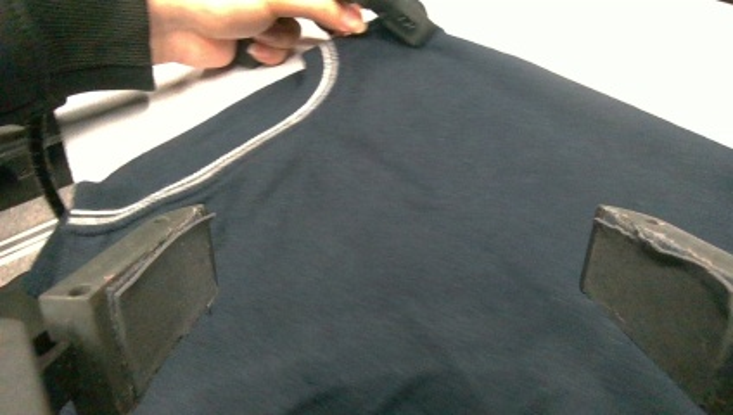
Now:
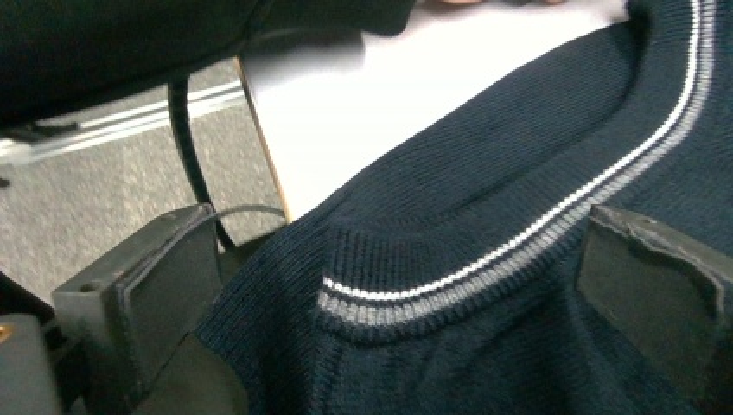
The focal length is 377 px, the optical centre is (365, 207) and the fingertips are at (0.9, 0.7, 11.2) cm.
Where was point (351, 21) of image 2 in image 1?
[114, 82]
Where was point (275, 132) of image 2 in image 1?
[79, 161]
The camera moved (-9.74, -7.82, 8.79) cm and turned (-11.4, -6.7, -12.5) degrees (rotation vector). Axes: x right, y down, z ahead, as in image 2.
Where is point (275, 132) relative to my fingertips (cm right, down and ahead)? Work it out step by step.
Same point in image 1: (79, 161)
Lens distortion: small
Without the rotation = (79, 161) rotated by (11.4, 6.7, 12.5) degrees = (153, 33)
Parallax in x = 153 - 275 = -122 px
Pixels from centre = 153 - 365 = -212 px
Depth = (focal length * move right - pixels from centre * move ahead) / parallax = (377 * (-9.74) - (-212) * 8.79) / (-122) = (-3671.98 - (-1863.48)) / (-122) = -1808.5 / (-122) = 14.8 cm
Right of the camera = (x - centre x) * depth / focal length = (275 - 365) * 14.8 / 377 = -3.5 cm
Down from the camera = (y - centre y) * depth / focal length = (132 - 207) * 14.8 / 377 = -2.9 cm
Offset = (right, down, depth) - fingertips = (-3.5, -2.9, 14.8) - (0.9, 0.7, 11.2) = (-4.4, -3.6, 3.6) cm
If I closed now, would that point be between the fingertips? no
